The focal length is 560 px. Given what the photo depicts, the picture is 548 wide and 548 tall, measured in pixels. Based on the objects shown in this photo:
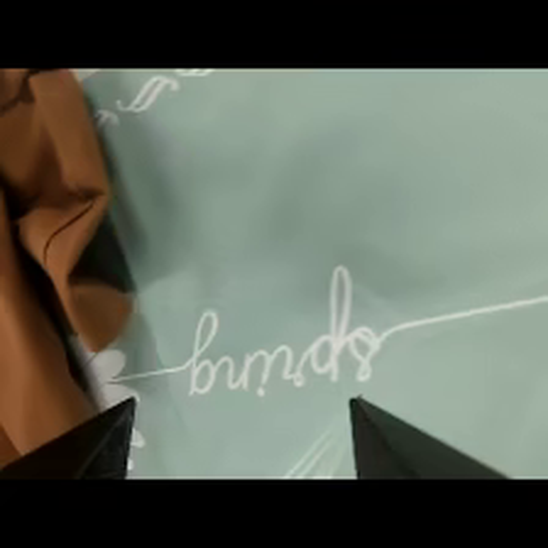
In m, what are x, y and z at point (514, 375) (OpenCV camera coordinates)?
(0.099, 0.026, 0.202)

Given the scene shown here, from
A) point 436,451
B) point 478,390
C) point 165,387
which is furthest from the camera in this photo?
point 165,387

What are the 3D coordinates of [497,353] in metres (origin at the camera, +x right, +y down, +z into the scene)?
(0.094, 0.018, 0.203)

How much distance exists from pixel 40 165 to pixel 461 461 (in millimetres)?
232

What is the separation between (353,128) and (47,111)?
0.438 ft

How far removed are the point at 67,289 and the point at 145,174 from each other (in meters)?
0.066

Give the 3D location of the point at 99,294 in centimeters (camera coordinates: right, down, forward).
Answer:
(-6.3, -0.4, 25.5)

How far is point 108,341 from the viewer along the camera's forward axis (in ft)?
0.868

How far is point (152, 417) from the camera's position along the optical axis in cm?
30.1

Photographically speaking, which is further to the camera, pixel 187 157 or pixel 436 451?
pixel 187 157

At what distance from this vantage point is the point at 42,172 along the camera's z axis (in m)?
0.278

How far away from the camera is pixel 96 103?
265 millimetres

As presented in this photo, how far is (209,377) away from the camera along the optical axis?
0.274 metres

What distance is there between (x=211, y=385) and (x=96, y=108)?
0.143 meters

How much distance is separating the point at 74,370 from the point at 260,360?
0.124m

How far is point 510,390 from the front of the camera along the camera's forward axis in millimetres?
204

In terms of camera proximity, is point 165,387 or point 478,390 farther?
point 165,387

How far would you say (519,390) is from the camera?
202 millimetres

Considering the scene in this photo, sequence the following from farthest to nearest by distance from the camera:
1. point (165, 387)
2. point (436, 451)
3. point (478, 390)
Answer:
point (165, 387), point (478, 390), point (436, 451)

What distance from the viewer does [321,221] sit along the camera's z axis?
22.4 cm

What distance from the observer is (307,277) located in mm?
234

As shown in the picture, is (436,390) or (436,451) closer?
(436,451)

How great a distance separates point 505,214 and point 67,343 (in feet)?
0.765
